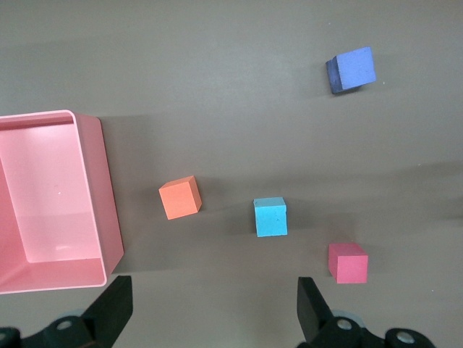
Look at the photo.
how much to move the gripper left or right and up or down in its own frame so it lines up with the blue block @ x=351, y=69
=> right by 20.9 cm / up by 21.7 cm
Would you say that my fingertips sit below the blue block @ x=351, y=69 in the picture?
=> yes
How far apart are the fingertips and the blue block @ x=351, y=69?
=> 44.7 cm
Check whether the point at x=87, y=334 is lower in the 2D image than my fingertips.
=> yes
